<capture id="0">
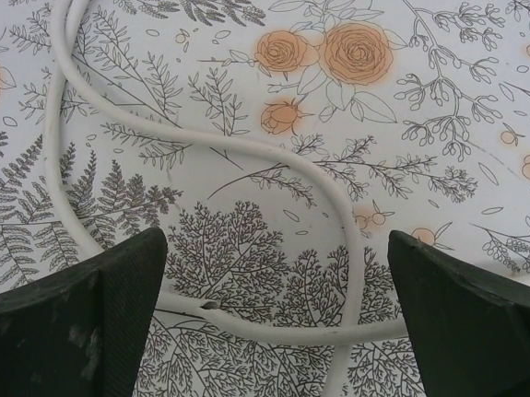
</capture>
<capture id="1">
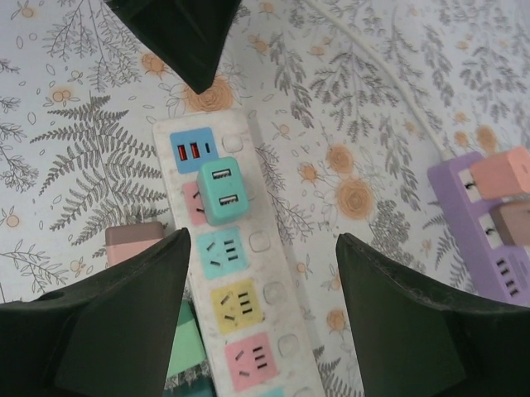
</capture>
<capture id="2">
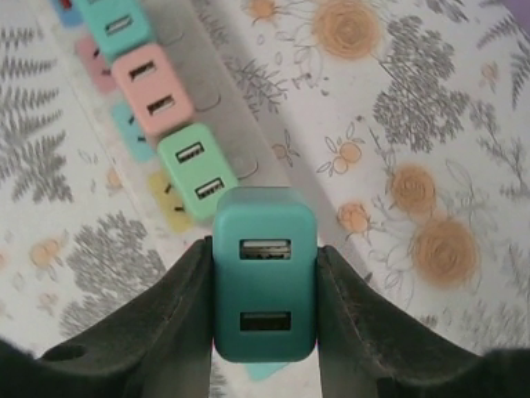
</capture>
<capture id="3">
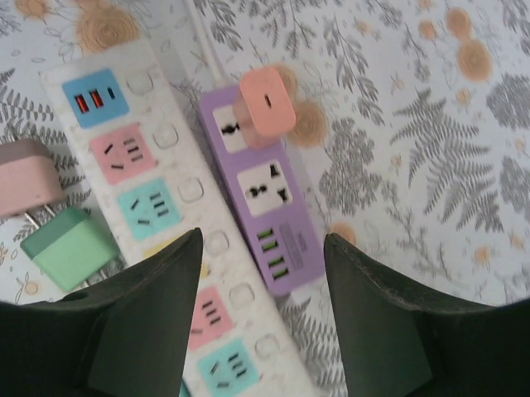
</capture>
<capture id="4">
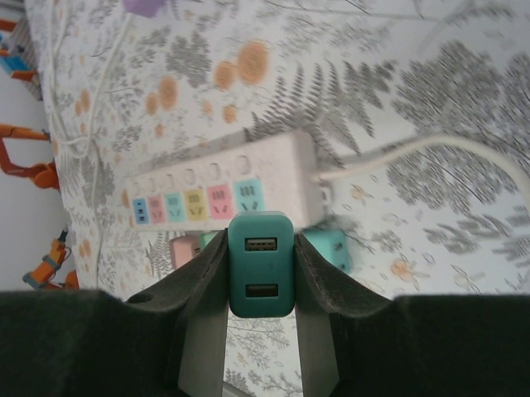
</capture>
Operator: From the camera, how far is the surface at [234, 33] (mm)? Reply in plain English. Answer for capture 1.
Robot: It's 323 mm away.
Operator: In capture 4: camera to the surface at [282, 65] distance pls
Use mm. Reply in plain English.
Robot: Depth: 288 mm.
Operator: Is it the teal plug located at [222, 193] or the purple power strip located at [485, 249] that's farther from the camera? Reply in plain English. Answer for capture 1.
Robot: The purple power strip, by depth.
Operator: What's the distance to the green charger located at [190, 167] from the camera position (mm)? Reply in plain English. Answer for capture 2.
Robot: The green charger located at [190, 167] sits about 237 mm away.
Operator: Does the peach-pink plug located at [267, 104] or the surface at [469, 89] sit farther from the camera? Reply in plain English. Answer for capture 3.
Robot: The surface at [469, 89], it's more distant.
